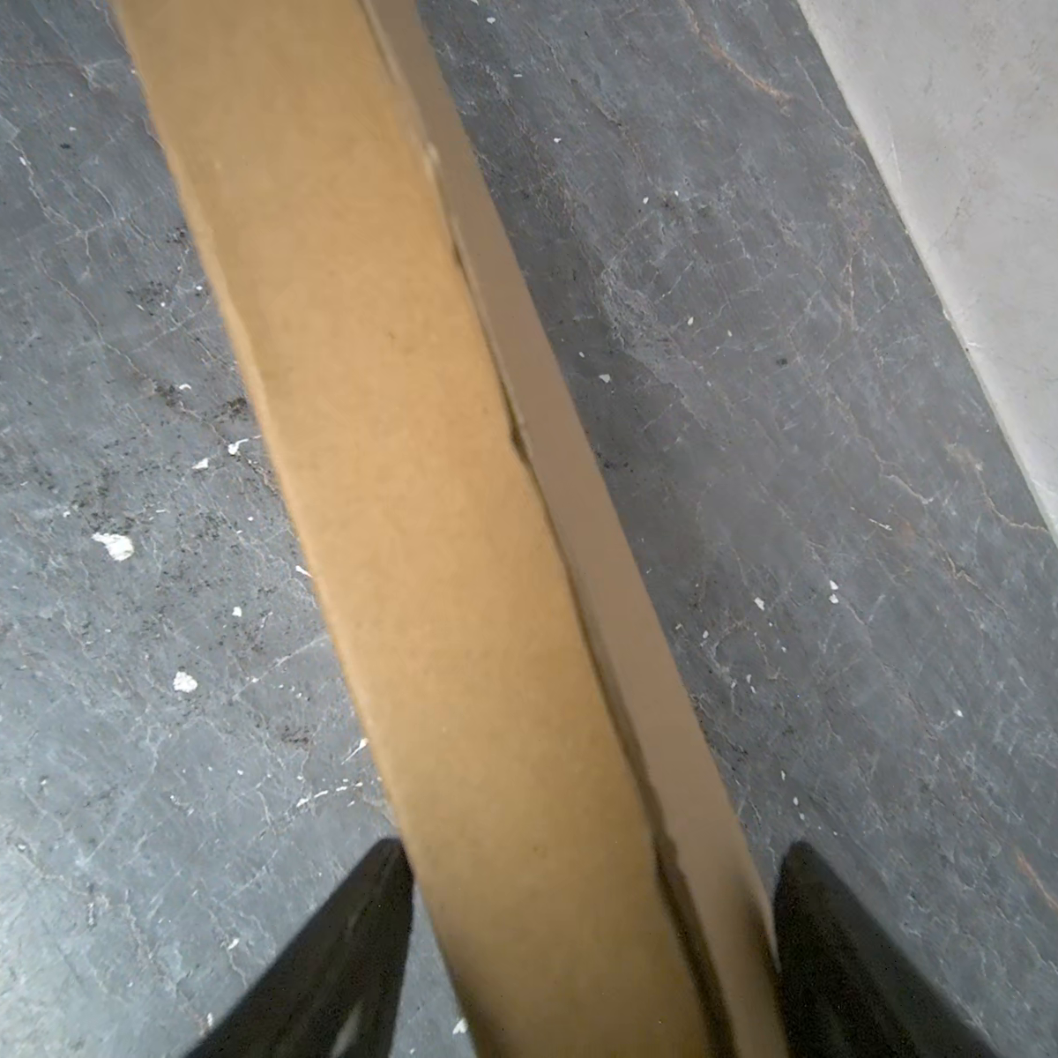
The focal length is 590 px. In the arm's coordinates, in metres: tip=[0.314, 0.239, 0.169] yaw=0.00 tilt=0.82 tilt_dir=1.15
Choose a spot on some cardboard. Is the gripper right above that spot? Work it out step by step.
Cardboard: pixel (593, 897)
Where the gripper would land: (589, 871)
Error right in the image ≈ -0.006 m
Error up in the image ≈ 0.000 m
Image right, in the arm's axes = (cos(yaw), sin(yaw)) = (cos(0.00), sin(0.00)) = (1.000, 0.000)
Image up, in the arm's axes = (-sin(yaw), cos(yaw)) = (0.000, 1.000)
Move = error right · image right + error up · image up = -0.006 · (1.000, 0.000) + 0.000 · (0.000, 1.000) = (-0.006, 0.000) m
Target = tip + move = (0.314, 0.239) + (-0.006, 0.000) = (0.308, 0.239) m
Length of the move = √((-0.006)² + 0.000²) = 0.006 m
Lined up (within 0.02 m)? 0.006 < 0.02, so yes
